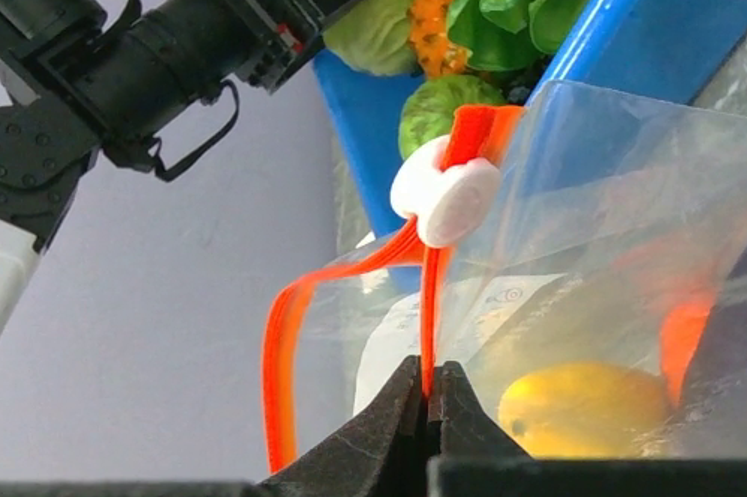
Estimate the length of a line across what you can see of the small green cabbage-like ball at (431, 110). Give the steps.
Physical size ≈ 6.1 cm
Edge pixels: (398, 129), (484, 81)
Apparent size = √((484 - 398)² + (129 - 81)²) = 98 px
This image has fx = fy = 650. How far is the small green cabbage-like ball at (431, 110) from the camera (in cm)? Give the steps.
Distance from the camera = focal length · physical size / apparent size = 650 · 6.1 / 98 = 40.5 cm
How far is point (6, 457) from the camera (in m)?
0.61
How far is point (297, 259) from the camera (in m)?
0.80
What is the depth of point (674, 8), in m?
0.29
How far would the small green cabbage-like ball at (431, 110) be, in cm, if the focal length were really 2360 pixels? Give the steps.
Distance from the camera = focal length · physical size / apparent size = 2360 · 6.1 / 98 = 146.9 cm
